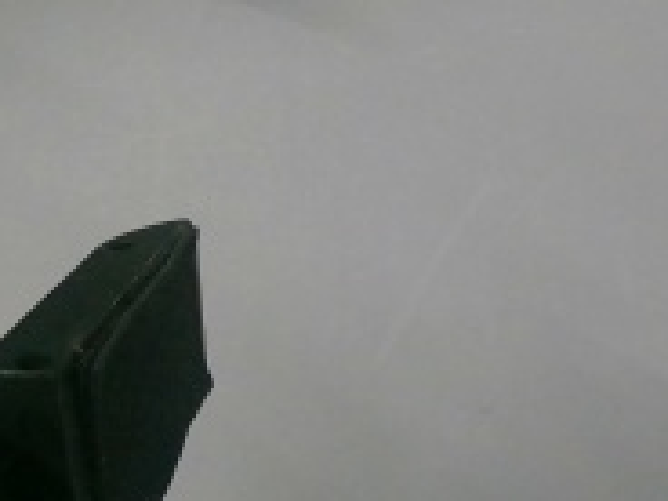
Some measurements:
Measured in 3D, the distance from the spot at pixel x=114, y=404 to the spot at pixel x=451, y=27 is 23.1 cm.
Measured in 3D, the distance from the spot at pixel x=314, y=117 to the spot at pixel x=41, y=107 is 9.4 cm.
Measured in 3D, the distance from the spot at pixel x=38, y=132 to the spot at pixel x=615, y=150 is 18.1 cm.
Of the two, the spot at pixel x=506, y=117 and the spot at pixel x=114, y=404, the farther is the spot at pixel x=506, y=117.
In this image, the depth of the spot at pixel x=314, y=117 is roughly 25.1 cm.
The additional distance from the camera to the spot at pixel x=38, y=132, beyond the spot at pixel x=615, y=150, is 4.1 cm.
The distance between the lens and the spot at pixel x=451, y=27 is 27.7 cm.
